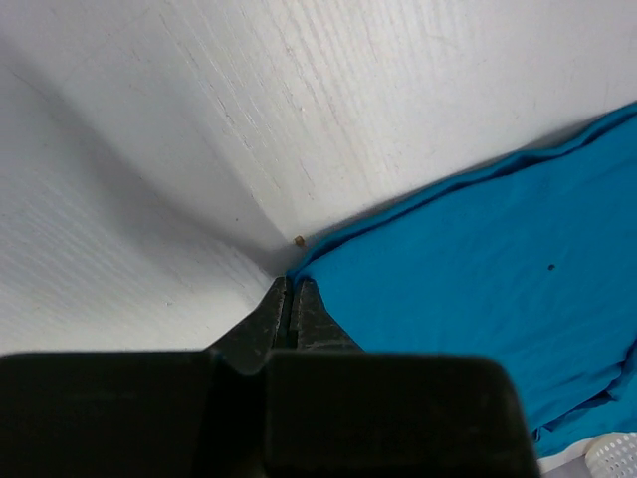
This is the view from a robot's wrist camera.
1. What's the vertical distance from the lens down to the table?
The camera is at 10.5cm.
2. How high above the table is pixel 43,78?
Its height is 0.0cm.
